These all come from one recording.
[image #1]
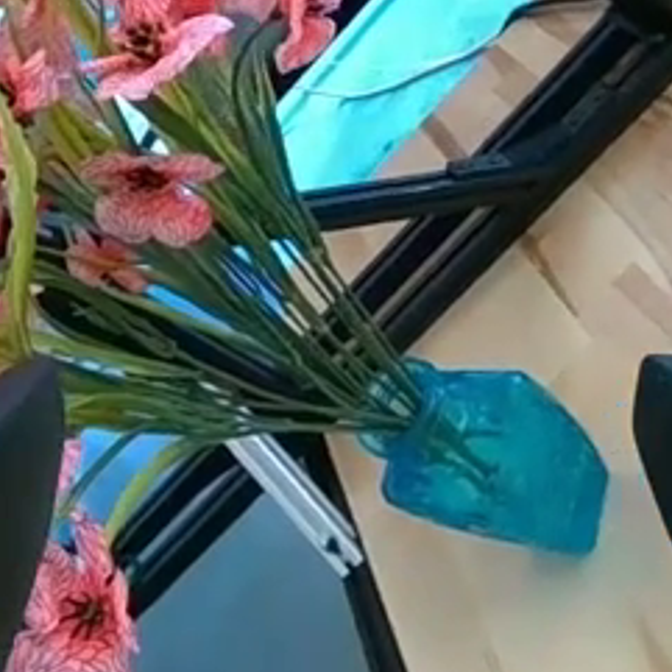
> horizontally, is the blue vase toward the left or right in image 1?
right
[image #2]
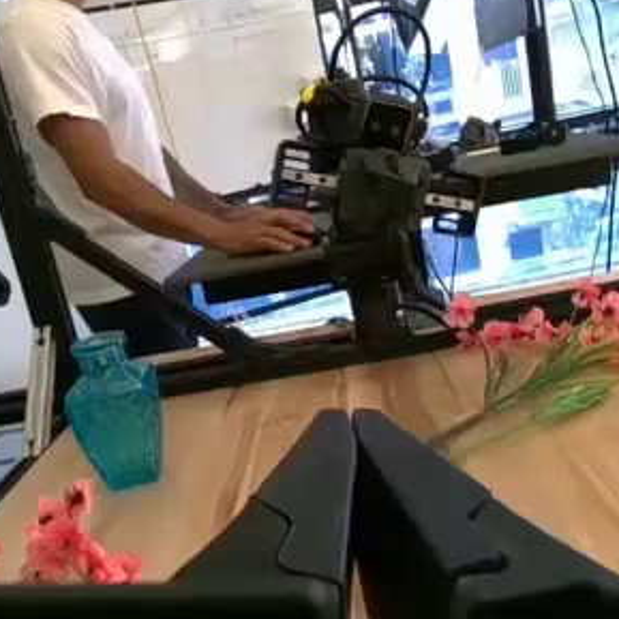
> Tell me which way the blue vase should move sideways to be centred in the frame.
right
